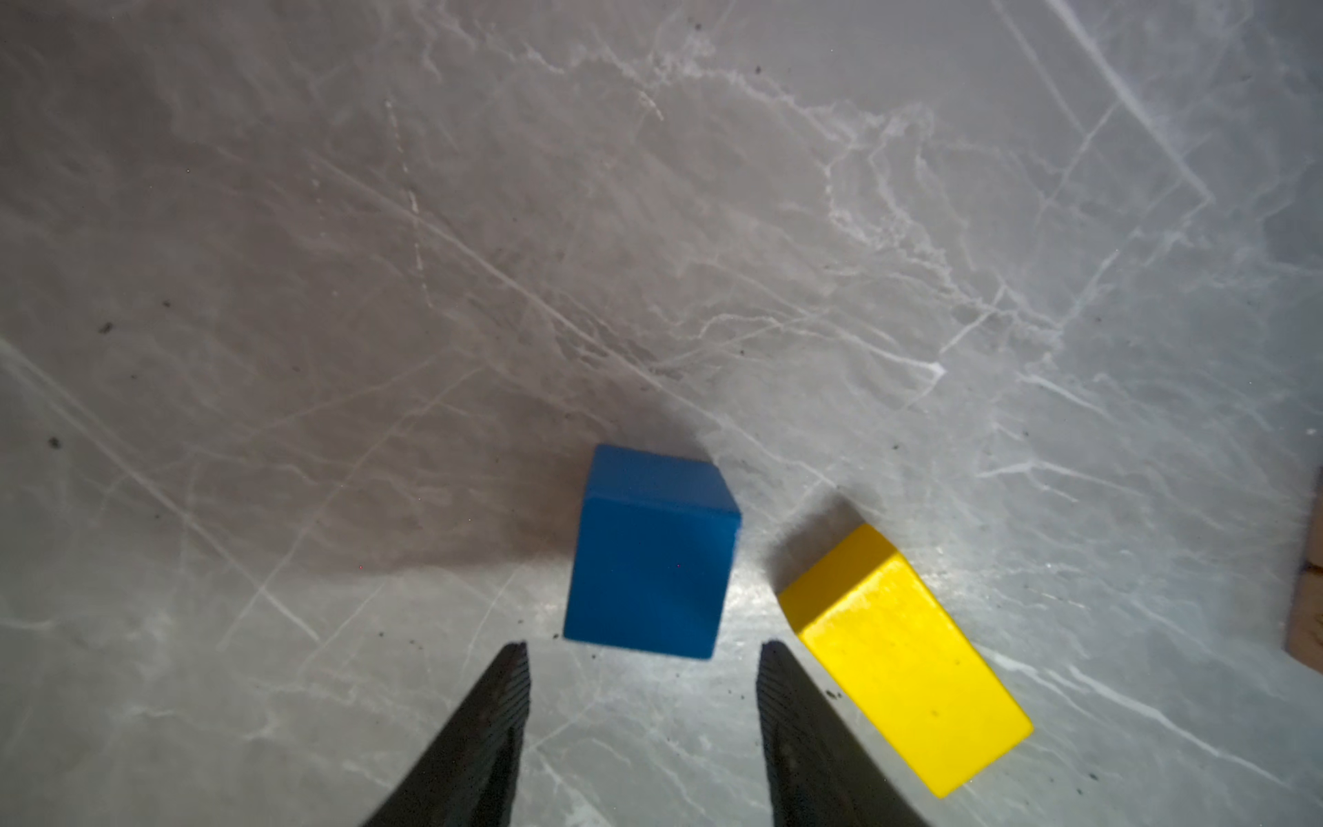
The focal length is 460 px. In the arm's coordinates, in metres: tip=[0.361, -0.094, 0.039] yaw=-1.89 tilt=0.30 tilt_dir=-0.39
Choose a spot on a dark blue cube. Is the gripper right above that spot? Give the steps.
Dark blue cube: at (652, 553)
Going straight down, the gripper lands at: (638, 596)
Gap right in the image ≈ 0.002 m
Gap up in the image ≈ 0.026 m
Image right, in the arm's axes = (cos(yaw), sin(yaw)) = (cos(-1.89), sin(-1.89)) = (-0.314, -0.949)
Image up, in the arm's axes = (-sin(yaw), cos(yaw)) = (0.949, -0.314)
Move = gap right × image right + gap up × image up = 0.002 × (-0.314, -0.949) + 0.026 × (0.949, -0.314) = (0.024, -0.010) m
New position = tip + move = (0.361, -0.094) + (0.024, -0.010) = (0.385, -0.104) m
Distance to move = √(0.024² + (-0.010)²) = 0.026 m
Lined up (within 0.02 m)? 0.026 ≥ 0.02, so no
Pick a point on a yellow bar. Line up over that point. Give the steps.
Yellow bar: at (900, 656)
Going straight down, the gripper lands at: (638, 596)
Gap right in the image ≈ 0.061 m
Gap up in the image ≈ -0.007 m
Image right, in the arm's axes = (cos(yaw), sin(yaw)) = (cos(-1.89), sin(-1.89)) = (-0.314, -0.949)
Image up, in the arm's axes = (-sin(yaw), cos(yaw)) = (0.949, -0.314)
Move = gap right × image right + gap up × image up = 0.061 × (-0.314, -0.949) + (-0.007) × (0.949, -0.314) = (-0.026, -0.056) m
New position = tip + move = (0.361, -0.094) + (-0.026, -0.056) = (0.335, -0.150) m
Distance to move = √((-0.026)² + (-0.056)²) = 0.062 m
Already lined up (within 0.02 m)? 0.062 ≥ 0.02, so no
